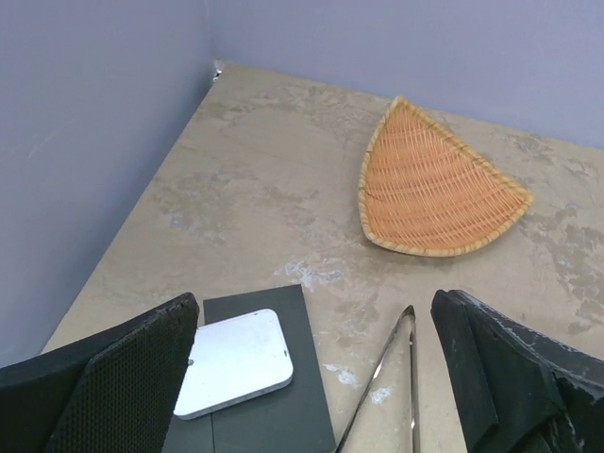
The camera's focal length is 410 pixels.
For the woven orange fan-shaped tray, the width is 18.9 cm.
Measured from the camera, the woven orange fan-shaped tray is 53.6 cm away.
